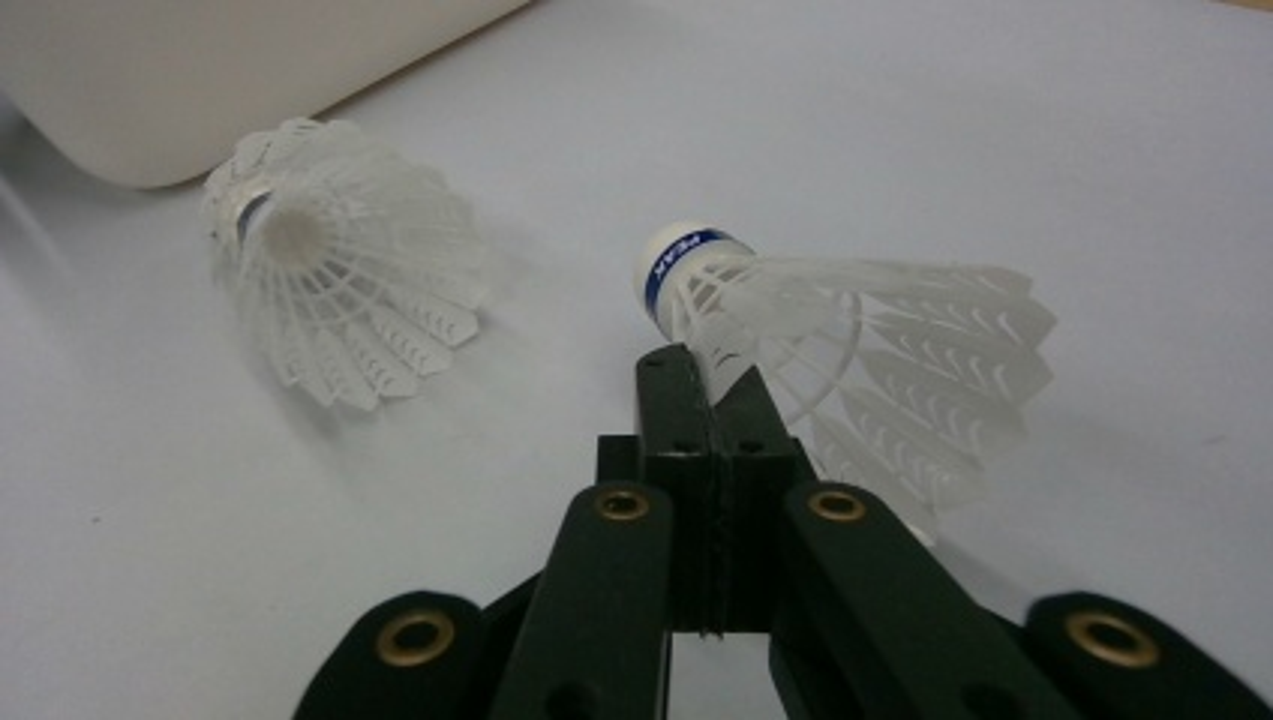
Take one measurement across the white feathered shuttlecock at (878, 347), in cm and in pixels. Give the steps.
Physical size ≈ 8.5 cm
Endpoints: (678, 223), (1020, 436)
Apparent size = √((1020 − 678)² + (436 − 223)²) = 403 px
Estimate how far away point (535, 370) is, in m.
0.179
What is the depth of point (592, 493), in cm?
7.5
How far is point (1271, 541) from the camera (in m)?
0.131
